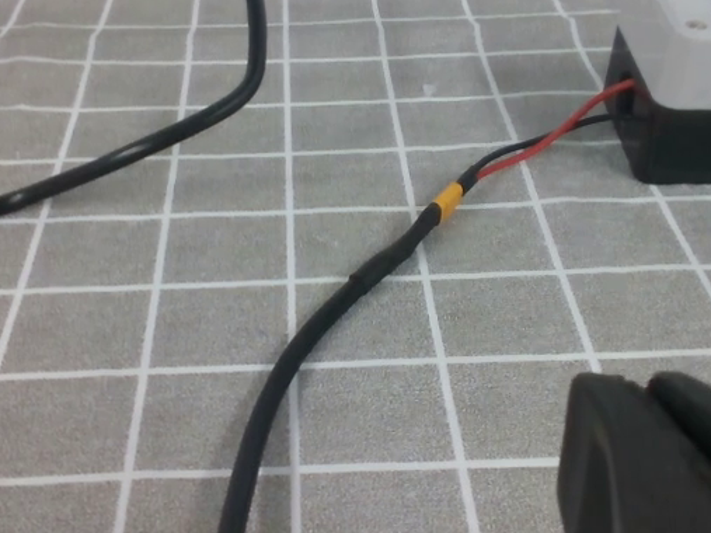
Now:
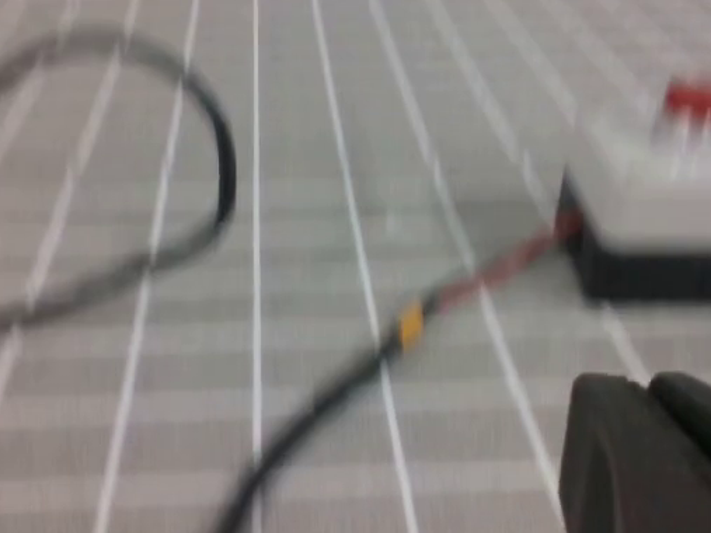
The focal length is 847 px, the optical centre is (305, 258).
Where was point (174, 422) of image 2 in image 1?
[208, 296]
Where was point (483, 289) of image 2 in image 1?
[525, 165]
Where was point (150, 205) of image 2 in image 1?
[177, 75]
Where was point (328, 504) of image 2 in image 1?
[364, 378]
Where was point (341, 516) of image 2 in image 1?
[377, 390]
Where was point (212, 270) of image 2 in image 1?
[243, 143]
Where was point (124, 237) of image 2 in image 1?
[151, 109]
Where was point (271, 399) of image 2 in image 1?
[305, 274]
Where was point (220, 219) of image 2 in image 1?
[250, 83]
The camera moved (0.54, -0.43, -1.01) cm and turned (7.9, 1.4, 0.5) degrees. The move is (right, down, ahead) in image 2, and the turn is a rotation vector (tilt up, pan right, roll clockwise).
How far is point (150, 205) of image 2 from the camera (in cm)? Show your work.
Same point in image 1: (177, 75)
Lens distortion: small
Without the rotation = (177, 75) rotated by (-7.9, -1.4, -0.5) degrees = (157, 195)
Disparity in y = 195 - 205 = -10 px
Pixels from centre = 195 - 258 = -63 px
Depth = (focal length * move down - pixels from centre * move ahead) / disparity = (847 * (-0.43) - (-63) * (-1.01)) / (-10) = (-364.21 - 63.63) / (-10) = -427.84 / (-10) = 42.8 cm
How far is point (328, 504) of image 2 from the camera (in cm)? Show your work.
Same point in image 1: (364, 378)
Lens distortion: small
Without the rotation = (364, 378) rotated by (-7.9, -1.4, -0.5) degrees = (346, 500)
Disparity in x = 346 - 328 = 18 px
Pixels from centre = 346 - 305 = 41 px
Depth = (focal length * move right - pixels from centre * move ahead) / disparity = (847 * 0.54 - 41 * (-1.01)) / 18 = (457.38 - (-41.41)) / 18 = 498.79 / 18 = 27.7 cm
